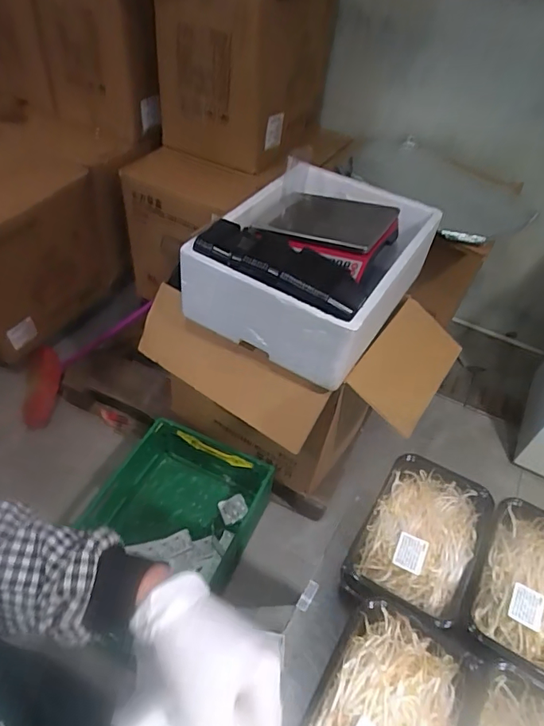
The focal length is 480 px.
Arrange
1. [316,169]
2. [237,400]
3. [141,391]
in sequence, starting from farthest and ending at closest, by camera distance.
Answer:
[141,391], [316,169], [237,400]

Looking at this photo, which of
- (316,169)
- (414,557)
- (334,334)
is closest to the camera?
(414,557)

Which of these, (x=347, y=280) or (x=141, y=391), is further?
(x=141, y=391)

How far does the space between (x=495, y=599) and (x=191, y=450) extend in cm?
122.2

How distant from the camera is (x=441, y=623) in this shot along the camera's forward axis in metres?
0.47

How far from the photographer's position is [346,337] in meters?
0.91

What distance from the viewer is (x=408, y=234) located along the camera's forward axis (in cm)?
127.5

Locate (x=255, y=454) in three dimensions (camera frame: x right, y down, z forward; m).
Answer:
(-0.049, 0.269, 1.413)

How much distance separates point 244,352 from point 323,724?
80.6 centimetres

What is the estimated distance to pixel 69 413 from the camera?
5.759 feet

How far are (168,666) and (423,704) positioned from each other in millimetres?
271

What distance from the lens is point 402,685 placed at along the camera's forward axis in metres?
0.43

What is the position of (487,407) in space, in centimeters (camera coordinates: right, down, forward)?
(85.8, 17.7, 194.1)

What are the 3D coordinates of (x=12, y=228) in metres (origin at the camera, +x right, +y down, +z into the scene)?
(-0.745, -0.385, 1.391)

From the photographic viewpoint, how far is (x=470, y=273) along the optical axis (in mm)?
1598

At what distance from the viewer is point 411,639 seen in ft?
1.52

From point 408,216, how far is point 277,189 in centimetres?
33.8

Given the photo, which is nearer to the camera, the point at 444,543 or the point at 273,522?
the point at 444,543

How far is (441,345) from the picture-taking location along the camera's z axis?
1248 millimetres

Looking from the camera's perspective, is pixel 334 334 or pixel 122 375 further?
pixel 122 375

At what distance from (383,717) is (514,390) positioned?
5.919 ft

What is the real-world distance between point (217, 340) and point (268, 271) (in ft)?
0.83

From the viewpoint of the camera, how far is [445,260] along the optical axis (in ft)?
5.08
